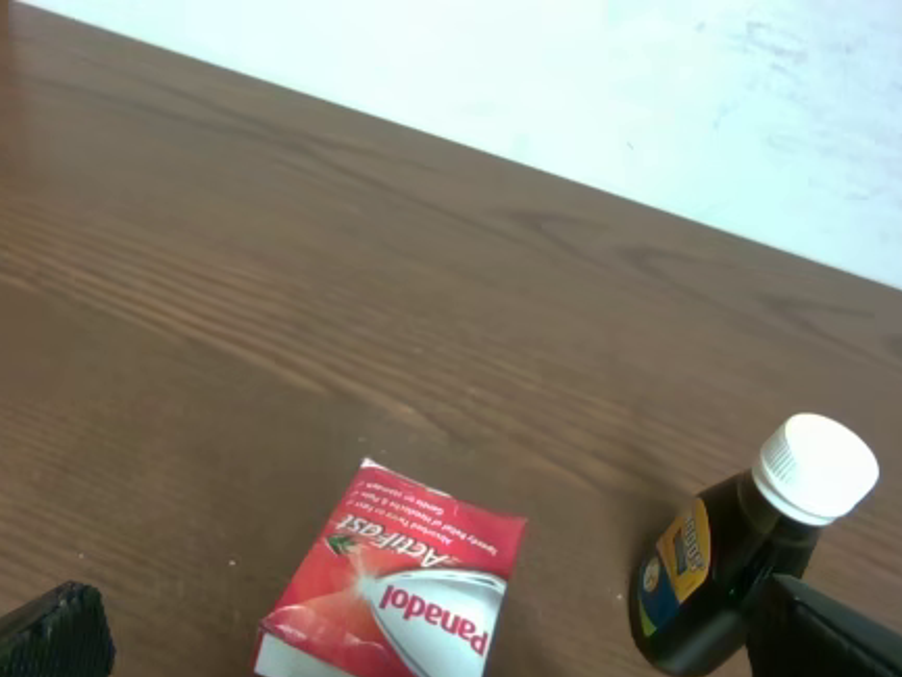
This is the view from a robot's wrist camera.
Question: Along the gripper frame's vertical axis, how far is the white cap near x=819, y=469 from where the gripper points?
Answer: 4.2 cm down.

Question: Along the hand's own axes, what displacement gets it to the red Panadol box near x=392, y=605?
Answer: 0.7 cm to the left, 9.4 cm down, 9.6 cm forward.

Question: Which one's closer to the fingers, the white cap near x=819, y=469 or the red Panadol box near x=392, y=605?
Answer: The red Panadol box.

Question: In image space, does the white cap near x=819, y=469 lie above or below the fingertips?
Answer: Above.

